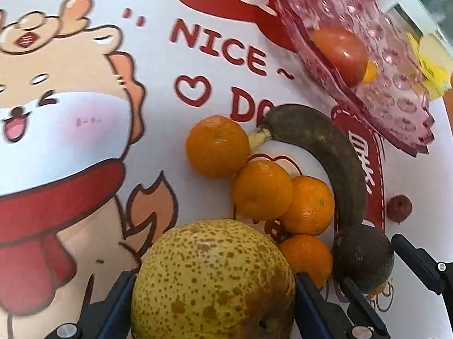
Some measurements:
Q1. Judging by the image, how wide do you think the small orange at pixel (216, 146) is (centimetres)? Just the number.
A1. 3.9

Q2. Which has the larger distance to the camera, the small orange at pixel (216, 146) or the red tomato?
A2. red tomato

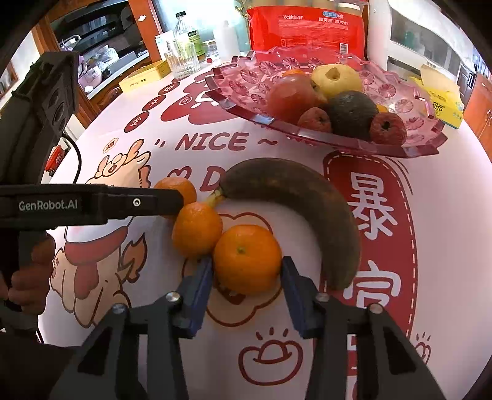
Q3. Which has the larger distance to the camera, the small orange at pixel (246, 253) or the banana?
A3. banana

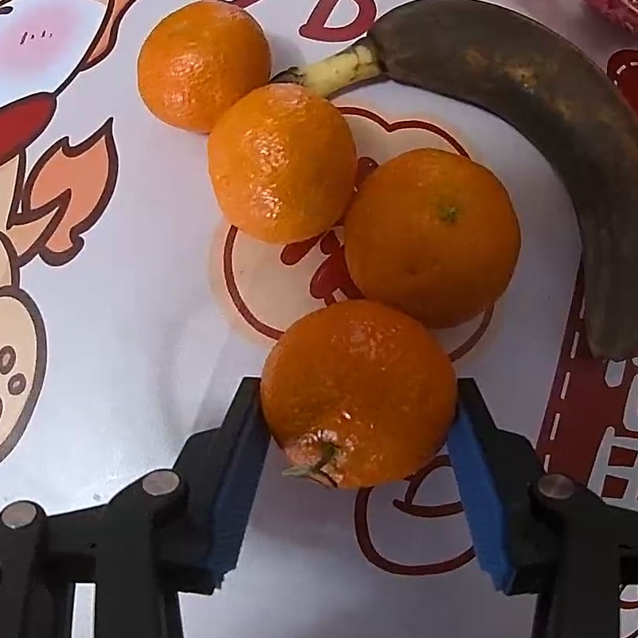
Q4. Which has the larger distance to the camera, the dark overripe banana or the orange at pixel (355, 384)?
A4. dark overripe banana

